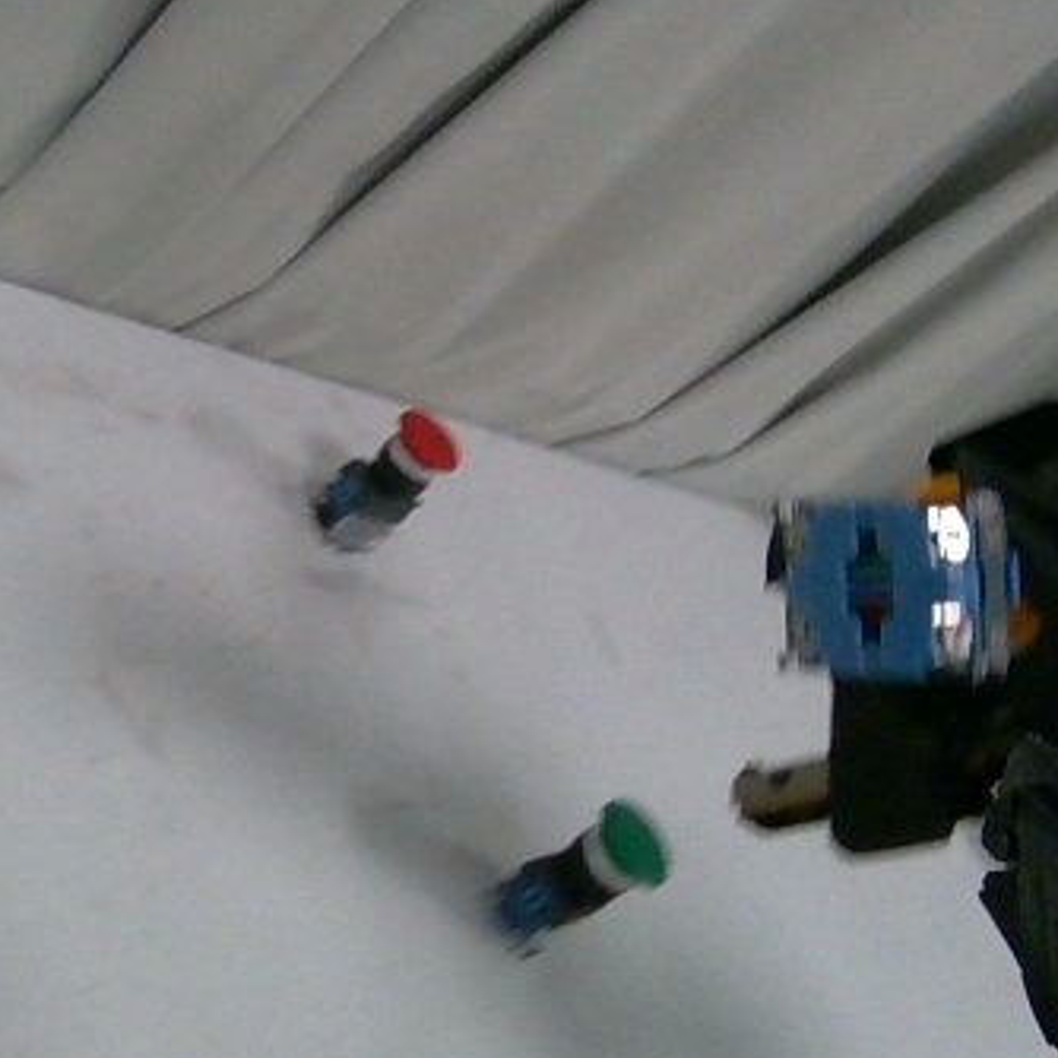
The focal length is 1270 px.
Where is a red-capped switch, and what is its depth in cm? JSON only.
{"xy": [388, 473], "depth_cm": 62.0}
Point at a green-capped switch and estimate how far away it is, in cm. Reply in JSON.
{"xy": [590, 869], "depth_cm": 52.0}
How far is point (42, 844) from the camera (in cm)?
41.9
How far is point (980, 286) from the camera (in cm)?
83.5
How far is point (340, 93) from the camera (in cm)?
53.8
